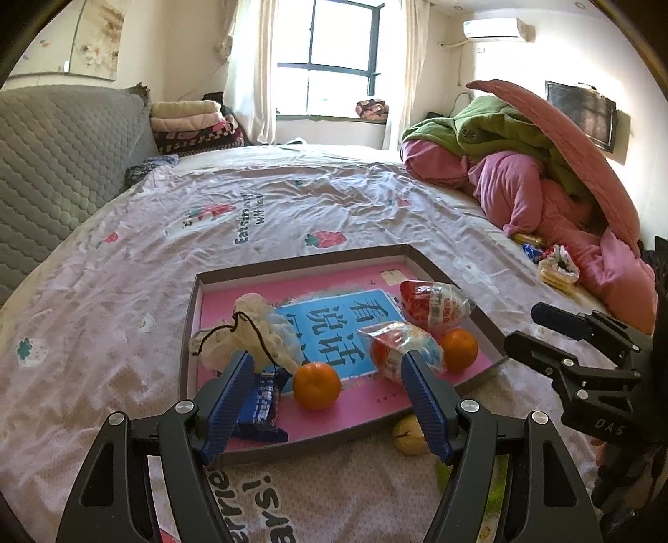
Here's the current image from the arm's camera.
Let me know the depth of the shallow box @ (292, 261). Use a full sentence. The estimated depth of the shallow box @ (292, 261) from the camera is 33.1 cm.
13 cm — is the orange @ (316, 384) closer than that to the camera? no
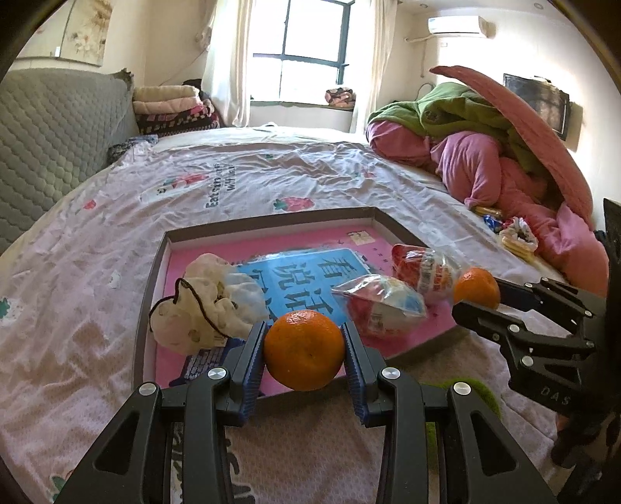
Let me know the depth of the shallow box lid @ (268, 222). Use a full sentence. The estimated depth of the shallow box lid @ (268, 222) from the camera is 30.7 cm.
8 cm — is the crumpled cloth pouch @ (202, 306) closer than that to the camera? no
